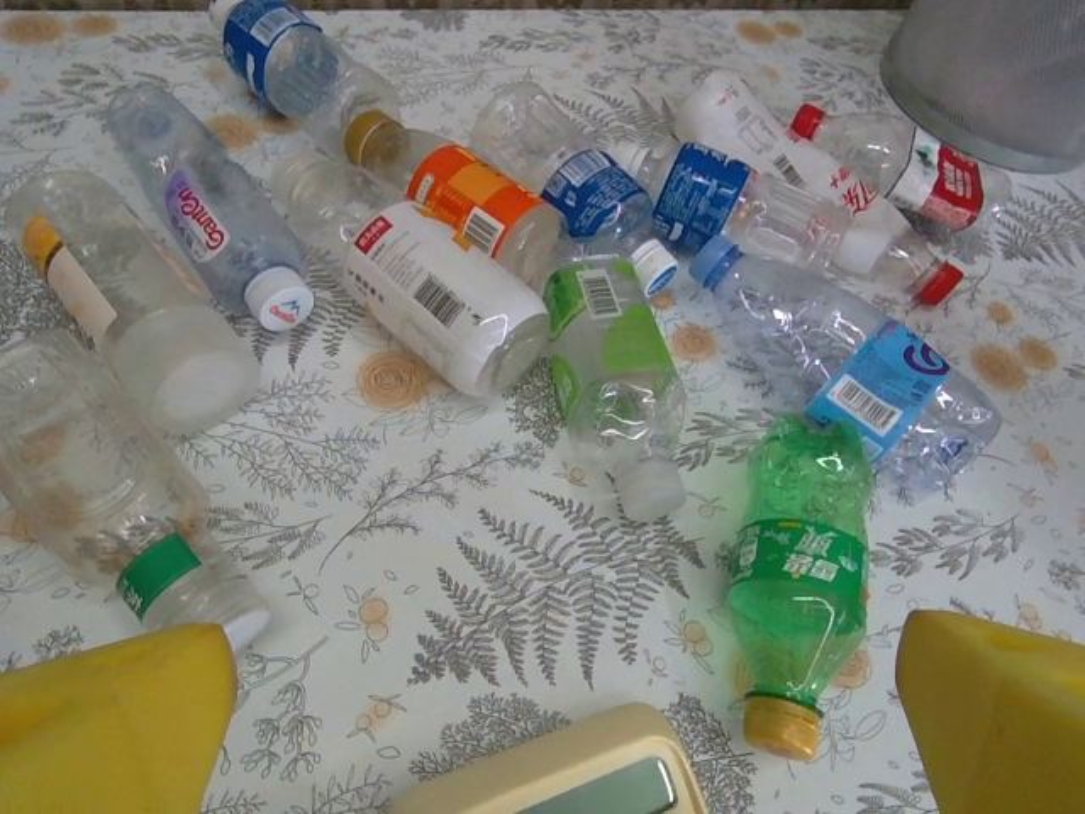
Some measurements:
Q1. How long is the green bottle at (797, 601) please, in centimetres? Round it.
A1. 16 cm

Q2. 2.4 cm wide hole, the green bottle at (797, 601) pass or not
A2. No

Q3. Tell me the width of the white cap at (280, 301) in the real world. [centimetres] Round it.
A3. 3 cm

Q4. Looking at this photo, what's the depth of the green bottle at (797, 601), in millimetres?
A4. 284 mm

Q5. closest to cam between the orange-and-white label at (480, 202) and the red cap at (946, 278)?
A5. The orange-and-white label

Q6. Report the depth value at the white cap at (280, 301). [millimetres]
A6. 348 mm

